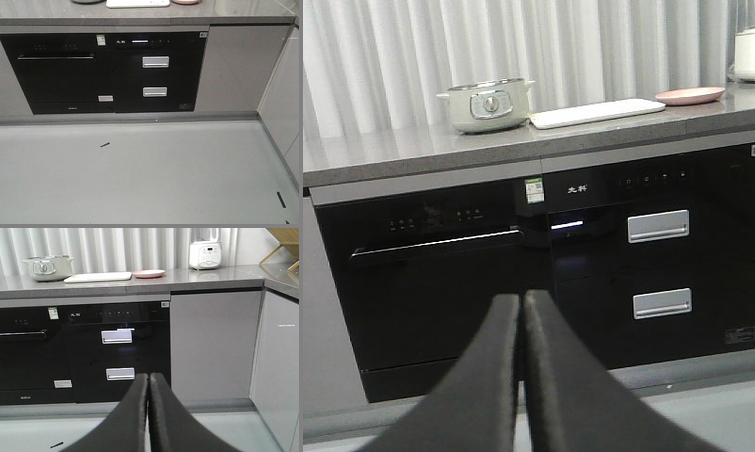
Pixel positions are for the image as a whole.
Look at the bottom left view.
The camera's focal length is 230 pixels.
Q1. Planning a pinch grasp on the pot near <48, 268>: how wide is it? Use meters.
A1. The estimated width of the pot near <48, 268> is 0.14 metres.

Q2. Find the real distance, not the image one, between the pot near <48, 268> and the blender near <204, 249>. Use meters.
A2. A straight line from the pot near <48, 268> to the blender near <204, 249> would be 0.94 metres long.

Q3. Work out how far the blender near <204, 249> is from the camera's viewpoint. Use meters.
A3. The estimated depth of the blender near <204, 249> from the camera is 1.48 metres.

